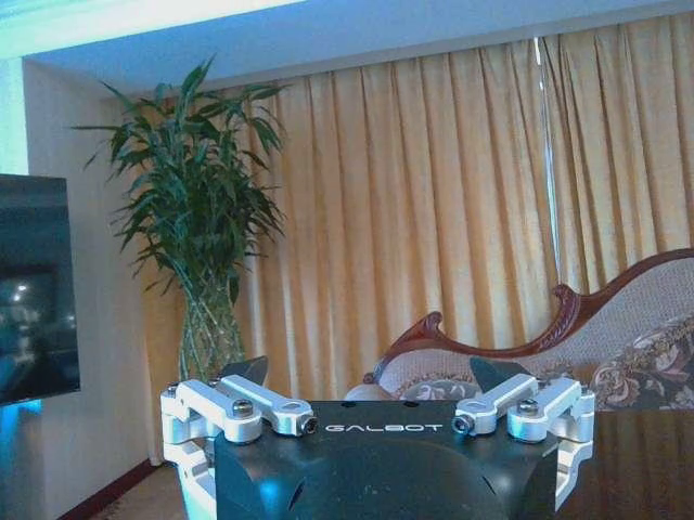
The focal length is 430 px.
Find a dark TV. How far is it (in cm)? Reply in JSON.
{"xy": [39, 367], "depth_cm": 175.9}
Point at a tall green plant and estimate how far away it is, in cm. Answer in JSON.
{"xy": [198, 210], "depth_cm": 184.6}
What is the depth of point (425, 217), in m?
2.448
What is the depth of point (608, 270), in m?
2.314
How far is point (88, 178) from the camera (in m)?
2.331
